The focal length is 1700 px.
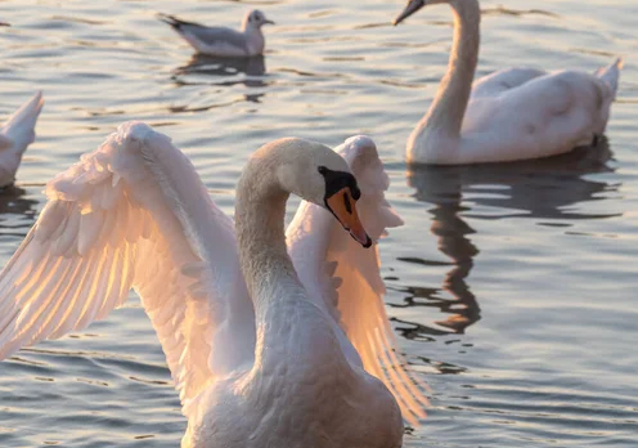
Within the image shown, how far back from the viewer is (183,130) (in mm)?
12902

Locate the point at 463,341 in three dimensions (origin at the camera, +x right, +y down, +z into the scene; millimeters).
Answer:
(761, 619, 8942)

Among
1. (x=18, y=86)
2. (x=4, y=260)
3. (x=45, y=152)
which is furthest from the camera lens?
(x=18, y=86)

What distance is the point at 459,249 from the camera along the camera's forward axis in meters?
10.5

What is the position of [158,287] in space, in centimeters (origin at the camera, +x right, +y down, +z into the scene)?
(-68, 27, 719)

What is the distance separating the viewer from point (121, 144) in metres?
6.45

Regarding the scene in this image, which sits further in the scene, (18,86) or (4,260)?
(18,86)

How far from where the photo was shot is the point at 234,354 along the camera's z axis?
21.4 ft

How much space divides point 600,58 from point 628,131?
1810mm

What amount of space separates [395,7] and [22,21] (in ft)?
12.0

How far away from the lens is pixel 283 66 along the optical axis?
1537 cm

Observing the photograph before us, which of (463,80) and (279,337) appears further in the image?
(463,80)

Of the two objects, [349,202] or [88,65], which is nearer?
[349,202]

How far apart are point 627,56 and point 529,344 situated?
683 centimetres

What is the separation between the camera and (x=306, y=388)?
579 cm

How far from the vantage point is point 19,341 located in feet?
22.6

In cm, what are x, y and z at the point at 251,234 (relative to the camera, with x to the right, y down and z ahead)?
(-24, 4, 613)

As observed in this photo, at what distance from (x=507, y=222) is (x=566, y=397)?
9.89 ft

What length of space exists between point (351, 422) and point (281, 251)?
669mm

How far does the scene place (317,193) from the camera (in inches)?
221

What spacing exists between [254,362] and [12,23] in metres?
10.8

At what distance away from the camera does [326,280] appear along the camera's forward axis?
6.88 meters

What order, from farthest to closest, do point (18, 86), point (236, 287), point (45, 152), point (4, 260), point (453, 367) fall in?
point (18, 86) > point (45, 152) > point (4, 260) > point (453, 367) > point (236, 287)
